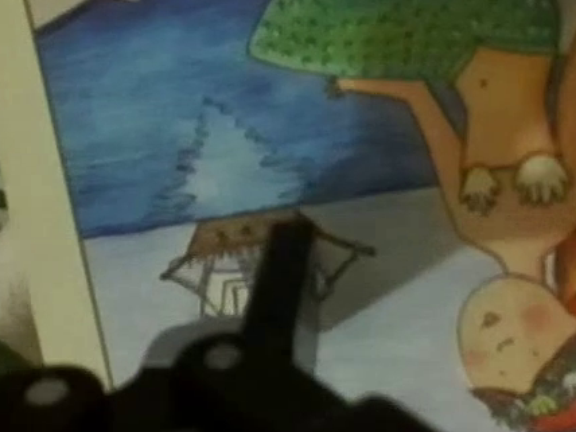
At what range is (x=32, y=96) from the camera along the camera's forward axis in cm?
16.9

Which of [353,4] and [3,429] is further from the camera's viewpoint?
[353,4]

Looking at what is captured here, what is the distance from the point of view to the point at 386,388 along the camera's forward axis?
0.158 meters

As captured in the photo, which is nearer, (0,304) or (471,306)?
(471,306)

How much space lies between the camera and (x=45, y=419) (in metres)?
0.108

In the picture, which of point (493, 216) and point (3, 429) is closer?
point (3, 429)

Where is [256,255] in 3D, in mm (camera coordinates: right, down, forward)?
(-5, 6, 164)

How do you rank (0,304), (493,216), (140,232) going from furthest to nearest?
(0,304) → (140,232) → (493,216)

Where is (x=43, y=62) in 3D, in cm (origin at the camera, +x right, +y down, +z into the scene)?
(-4.0, -2.5, 16.6)

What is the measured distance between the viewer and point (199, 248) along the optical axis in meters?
0.166

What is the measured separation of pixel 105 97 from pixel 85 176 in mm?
14

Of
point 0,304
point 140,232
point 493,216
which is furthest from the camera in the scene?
point 0,304

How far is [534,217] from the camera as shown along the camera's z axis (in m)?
0.143

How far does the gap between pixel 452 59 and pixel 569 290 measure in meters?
0.038

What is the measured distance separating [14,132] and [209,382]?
2.99 inches

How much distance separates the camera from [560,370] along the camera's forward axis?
14.6 cm

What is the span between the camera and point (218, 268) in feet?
0.545

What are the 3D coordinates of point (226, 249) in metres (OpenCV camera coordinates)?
(-0.010, 0.005, 0.165)

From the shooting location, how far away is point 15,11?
16.5 cm

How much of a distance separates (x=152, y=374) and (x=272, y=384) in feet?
0.061

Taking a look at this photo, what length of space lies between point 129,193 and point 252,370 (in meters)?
0.061

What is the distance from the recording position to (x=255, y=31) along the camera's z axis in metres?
0.155

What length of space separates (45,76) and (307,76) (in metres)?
0.045
